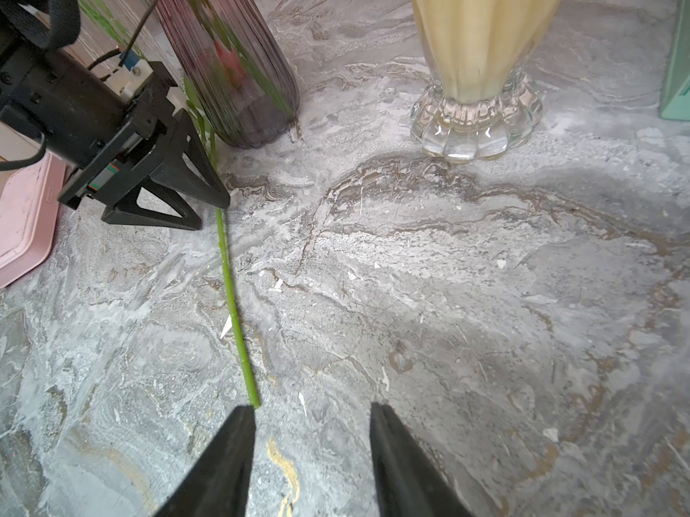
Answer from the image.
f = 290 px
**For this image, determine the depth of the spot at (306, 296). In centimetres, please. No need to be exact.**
22 centimetres

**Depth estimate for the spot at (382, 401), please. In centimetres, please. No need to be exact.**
18 centimetres

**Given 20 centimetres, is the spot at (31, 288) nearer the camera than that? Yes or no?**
No

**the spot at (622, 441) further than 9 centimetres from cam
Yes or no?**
Yes

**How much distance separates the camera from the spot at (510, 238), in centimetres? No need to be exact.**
20 centimetres

